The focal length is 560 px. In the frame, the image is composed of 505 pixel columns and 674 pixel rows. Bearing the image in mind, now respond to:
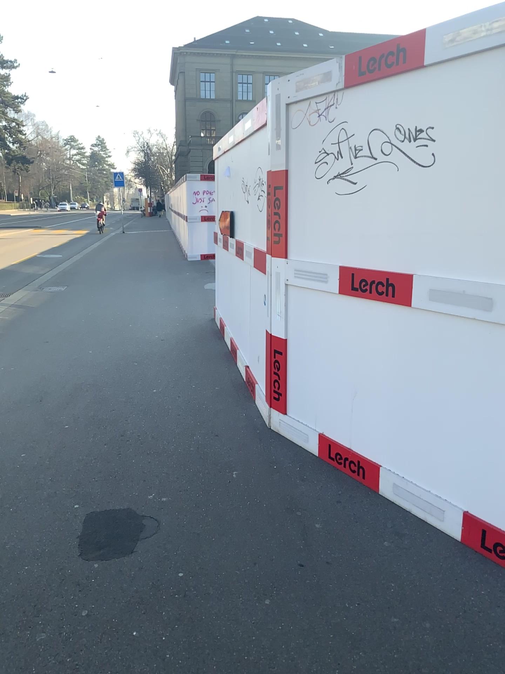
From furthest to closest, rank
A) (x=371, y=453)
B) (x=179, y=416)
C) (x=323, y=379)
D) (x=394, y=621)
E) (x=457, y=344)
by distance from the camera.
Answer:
1. (x=179, y=416)
2. (x=323, y=379)
3. (x=371, y=453)
4. (x=457, y=344)
5. (x=394, y=621)

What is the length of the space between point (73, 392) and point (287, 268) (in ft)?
6.89

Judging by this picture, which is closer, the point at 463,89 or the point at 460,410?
the point at 463,89

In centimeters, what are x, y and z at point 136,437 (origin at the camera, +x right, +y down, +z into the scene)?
(-73, 68, 355)

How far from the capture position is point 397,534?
8.18 feet

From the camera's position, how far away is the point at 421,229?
2.42 metres

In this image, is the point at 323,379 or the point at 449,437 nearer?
the point at 449,437

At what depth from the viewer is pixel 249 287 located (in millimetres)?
4324

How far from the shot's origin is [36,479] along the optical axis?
10.0ft

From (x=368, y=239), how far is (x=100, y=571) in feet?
6.22

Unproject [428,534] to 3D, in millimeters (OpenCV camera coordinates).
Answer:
(792, 914, 2488)

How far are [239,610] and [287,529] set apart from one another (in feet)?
1.85

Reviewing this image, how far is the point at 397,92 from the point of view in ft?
7.99

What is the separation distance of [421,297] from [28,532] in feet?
6.79

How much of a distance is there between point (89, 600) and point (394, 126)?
2.31 meters

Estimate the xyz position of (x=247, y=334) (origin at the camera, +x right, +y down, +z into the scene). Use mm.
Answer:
(-33, 38, 4434)

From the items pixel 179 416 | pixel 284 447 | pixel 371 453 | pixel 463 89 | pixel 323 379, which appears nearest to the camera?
pixel 463 89

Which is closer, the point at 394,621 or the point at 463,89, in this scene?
the point at 394,621

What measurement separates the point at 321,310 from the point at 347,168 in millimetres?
780

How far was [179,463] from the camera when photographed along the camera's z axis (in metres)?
3.19

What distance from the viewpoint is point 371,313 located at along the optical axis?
9.06ft

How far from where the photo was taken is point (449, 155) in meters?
2.24

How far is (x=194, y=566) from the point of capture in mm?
2287
